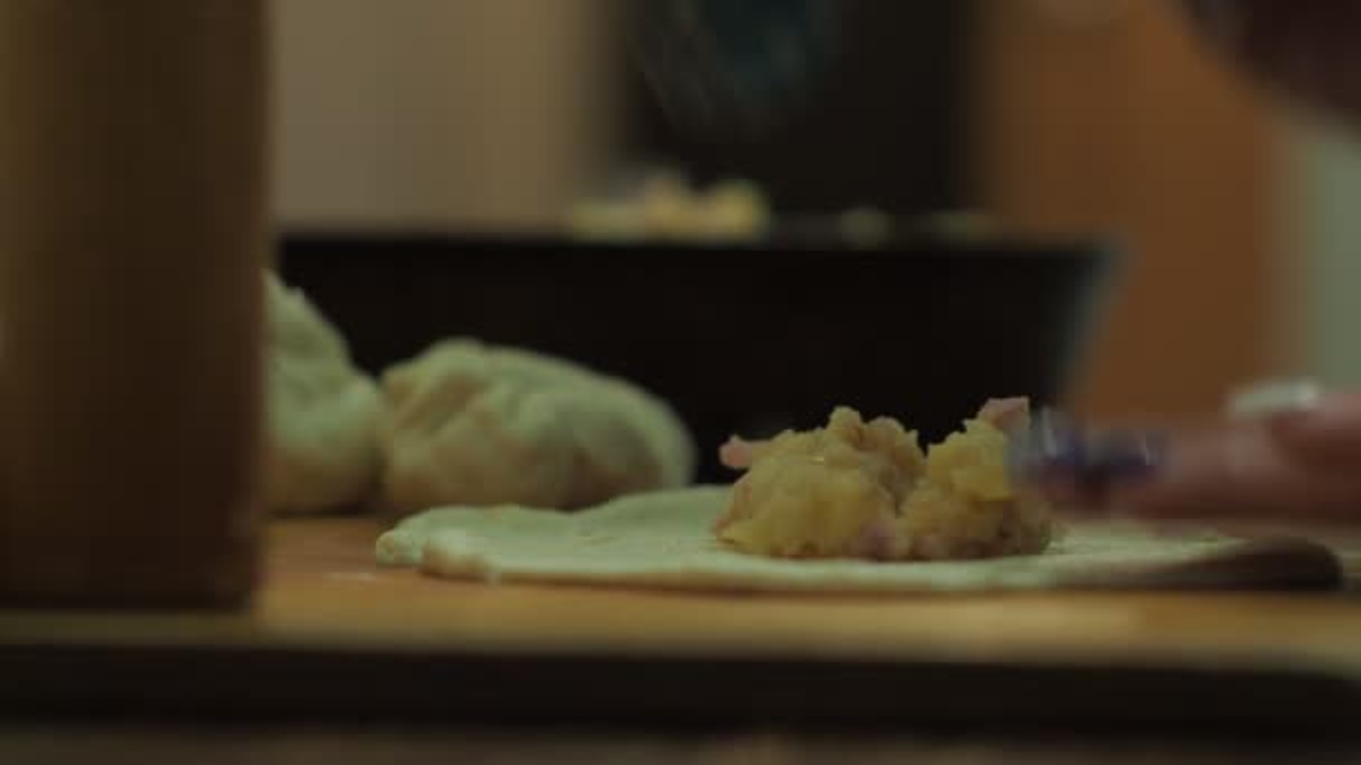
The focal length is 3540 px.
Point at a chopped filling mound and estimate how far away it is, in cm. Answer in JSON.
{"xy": [885, 493], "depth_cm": 67.0}
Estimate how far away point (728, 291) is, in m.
0.926
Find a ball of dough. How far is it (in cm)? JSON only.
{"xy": [522, 432], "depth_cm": 81.2}
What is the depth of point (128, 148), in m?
0.598
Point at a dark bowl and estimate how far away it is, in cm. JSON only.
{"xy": [737, 320], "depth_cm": 92.9}
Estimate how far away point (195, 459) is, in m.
0.602
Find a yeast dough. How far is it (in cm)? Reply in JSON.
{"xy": [712, 567], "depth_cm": 63.6}
